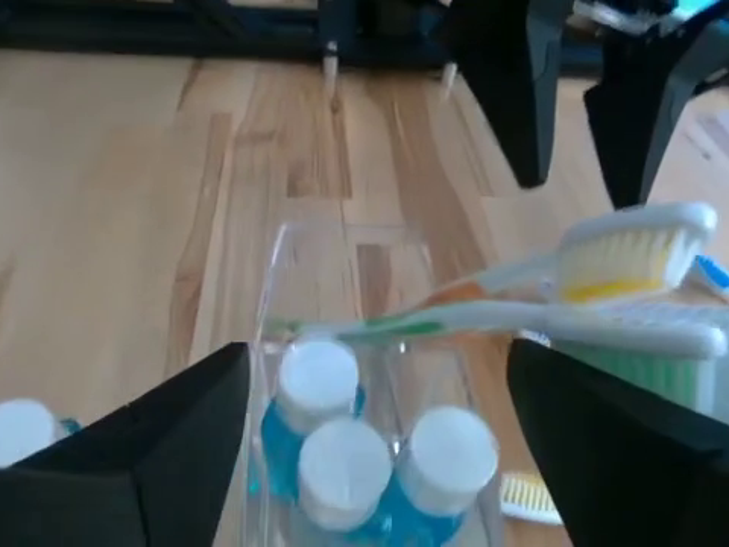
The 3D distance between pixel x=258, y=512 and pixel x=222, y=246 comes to 15.0 cm.
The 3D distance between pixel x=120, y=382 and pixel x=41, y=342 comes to 4.8 cm.
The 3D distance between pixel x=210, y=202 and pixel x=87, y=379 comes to 13.1 cm.
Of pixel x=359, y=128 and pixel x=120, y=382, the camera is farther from pixel x=359, y=128.
